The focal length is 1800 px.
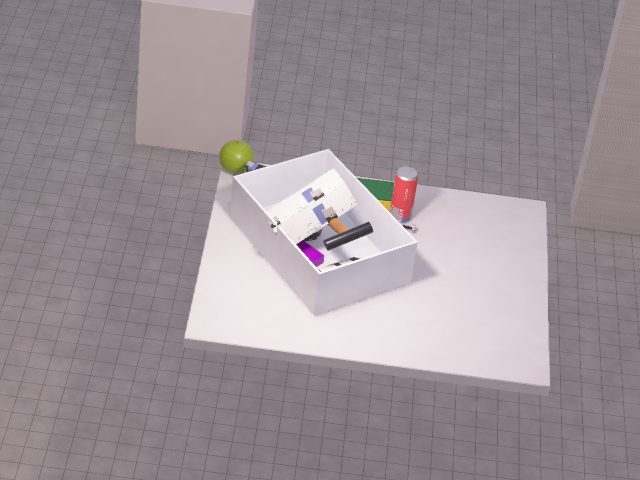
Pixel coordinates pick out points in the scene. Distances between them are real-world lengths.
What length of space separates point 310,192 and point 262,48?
83.08 inches

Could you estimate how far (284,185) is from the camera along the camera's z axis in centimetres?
424.0

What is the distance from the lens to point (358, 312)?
3.995 metres

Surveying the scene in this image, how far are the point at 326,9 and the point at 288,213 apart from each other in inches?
94.76

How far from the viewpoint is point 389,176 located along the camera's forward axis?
18.355ft

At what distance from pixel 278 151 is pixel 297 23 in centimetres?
75.3

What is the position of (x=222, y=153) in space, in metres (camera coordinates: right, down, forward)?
(-0.233, -0.207, 4.305)

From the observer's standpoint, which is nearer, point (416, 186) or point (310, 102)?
point (416, 186)

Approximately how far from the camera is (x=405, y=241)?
4.053 meters

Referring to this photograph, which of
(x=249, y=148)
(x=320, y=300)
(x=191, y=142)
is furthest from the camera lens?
(x=191, y=142)

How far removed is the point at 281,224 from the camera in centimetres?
401.3

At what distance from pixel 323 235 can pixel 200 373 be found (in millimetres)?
810

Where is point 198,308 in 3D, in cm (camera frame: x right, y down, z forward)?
(-26.7, 15.1, 395.2)

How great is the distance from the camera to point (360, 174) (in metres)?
5.588

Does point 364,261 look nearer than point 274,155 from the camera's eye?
Yes

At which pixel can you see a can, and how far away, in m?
(404,194), 4.198 m

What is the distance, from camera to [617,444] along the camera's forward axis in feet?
15.681

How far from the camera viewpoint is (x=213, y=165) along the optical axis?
554.8 cm
